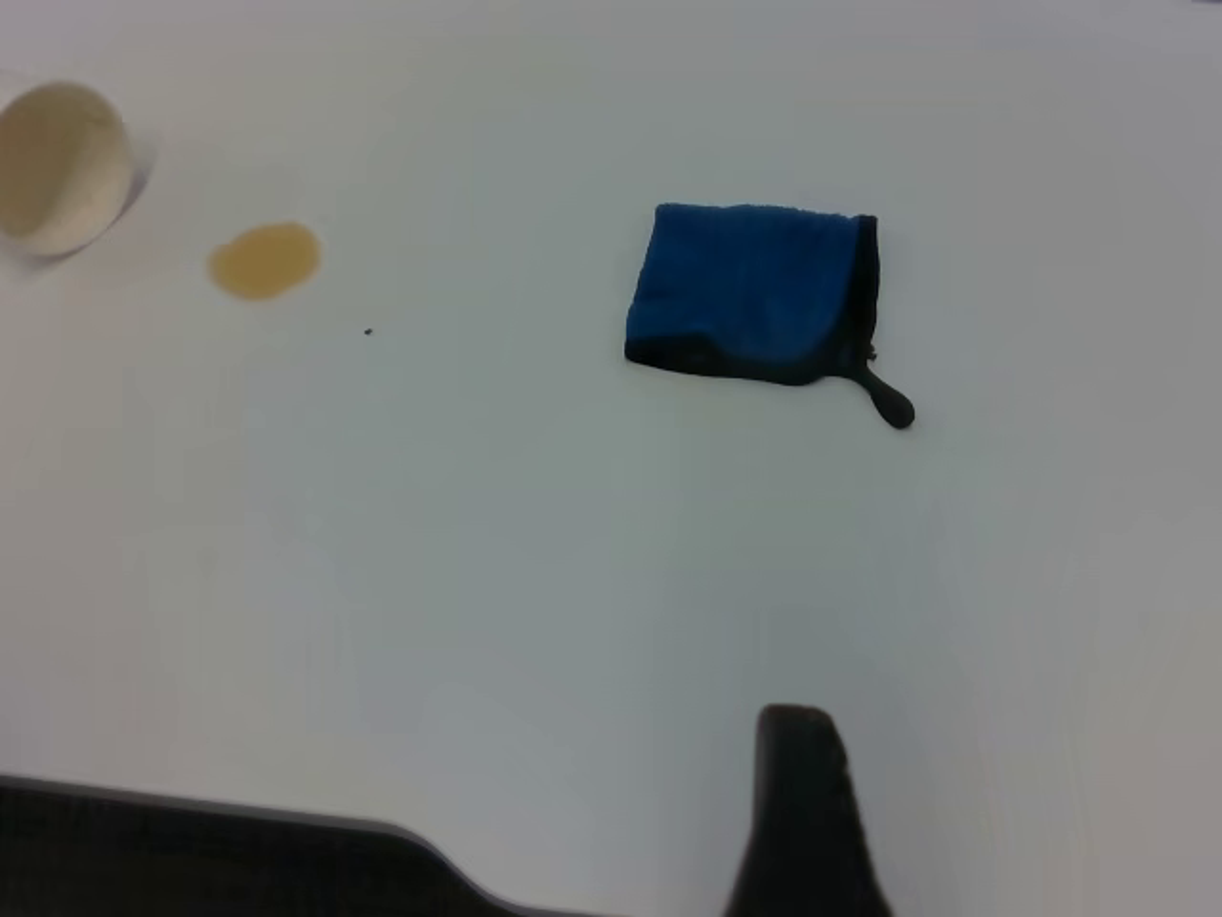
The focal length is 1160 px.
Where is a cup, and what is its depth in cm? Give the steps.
Position in the image: (65, 148)
Endpoints: (67, 83), (67, 251)
Size in pixels = 251 - 83 = 168 px
Real size ~ 8.8 cm
Distance from the camera = focal length * real size / size in pixels = 1160 * 8.8 / 168 = 60.8 cm
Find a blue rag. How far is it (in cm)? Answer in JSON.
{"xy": [749, 291], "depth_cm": 59.6}
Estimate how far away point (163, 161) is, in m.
0.662
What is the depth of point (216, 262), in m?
0.623
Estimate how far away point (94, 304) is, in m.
0.608
